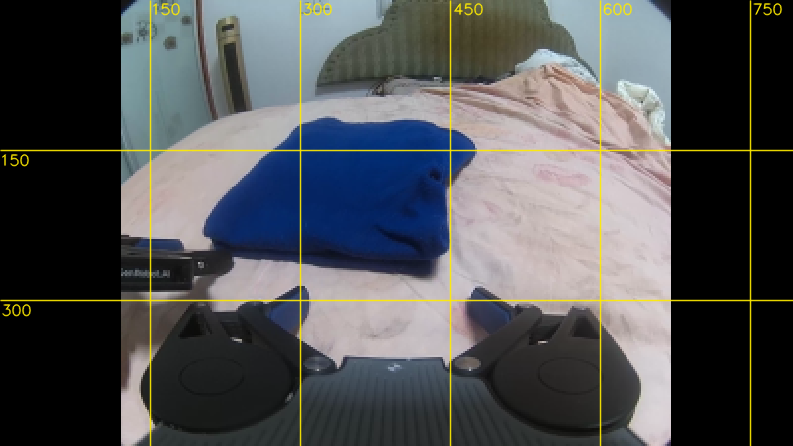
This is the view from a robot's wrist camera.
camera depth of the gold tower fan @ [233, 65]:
37.1 in
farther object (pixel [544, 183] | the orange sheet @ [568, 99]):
the orange sheet @ [568, 99]
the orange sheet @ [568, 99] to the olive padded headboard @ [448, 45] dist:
41.5 in
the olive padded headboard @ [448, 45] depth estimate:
47.6 in
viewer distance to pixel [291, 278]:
6.8 in
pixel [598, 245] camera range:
6.8 in
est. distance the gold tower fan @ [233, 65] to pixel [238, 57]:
2.1 in
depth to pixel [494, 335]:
2.8 in
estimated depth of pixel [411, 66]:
50.6 in
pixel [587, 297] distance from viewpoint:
5.3 in
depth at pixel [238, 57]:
36.8 in
